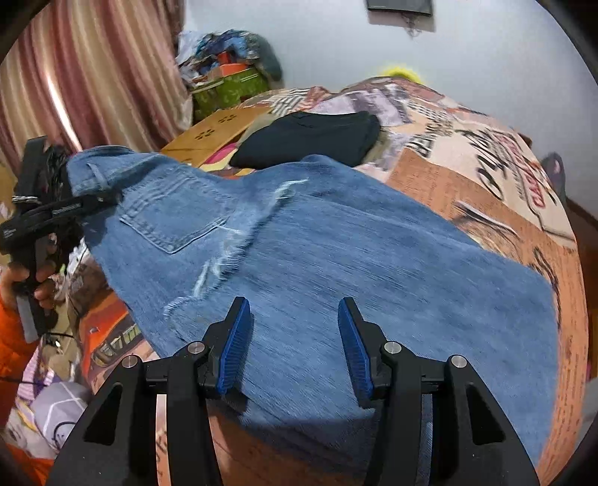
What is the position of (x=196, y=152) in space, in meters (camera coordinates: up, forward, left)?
(0.302, 0.642, 0.301)

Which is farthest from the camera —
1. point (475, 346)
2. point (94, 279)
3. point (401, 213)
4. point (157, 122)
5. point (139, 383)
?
point (157, 122)

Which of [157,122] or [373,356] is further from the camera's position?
[157,122]

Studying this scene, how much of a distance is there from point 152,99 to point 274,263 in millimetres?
1832

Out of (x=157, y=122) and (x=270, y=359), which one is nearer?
(x=270, y=359)

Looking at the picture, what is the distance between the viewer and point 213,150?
62.2 centimetres

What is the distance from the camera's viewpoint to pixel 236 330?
9.1cm

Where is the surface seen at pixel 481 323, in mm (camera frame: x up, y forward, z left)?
(-47, 102, -119)

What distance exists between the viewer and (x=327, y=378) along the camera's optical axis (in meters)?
0.098

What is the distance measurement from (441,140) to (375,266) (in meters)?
0.345

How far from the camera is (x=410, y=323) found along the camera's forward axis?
0.376ft

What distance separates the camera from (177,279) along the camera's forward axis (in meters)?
0.155

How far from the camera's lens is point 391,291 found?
12.7 centimetres

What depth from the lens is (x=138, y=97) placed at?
1.115 meters

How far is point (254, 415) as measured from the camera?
0.297 ft

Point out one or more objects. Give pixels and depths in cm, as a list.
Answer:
- folded black garment (310, 138): 37.0 cm
- bed (486, 194): 24.5 cm
- jeans (336, 261): 14.2 cm

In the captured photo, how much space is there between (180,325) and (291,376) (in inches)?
3.00

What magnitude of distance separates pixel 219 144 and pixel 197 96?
121.7 centimetres
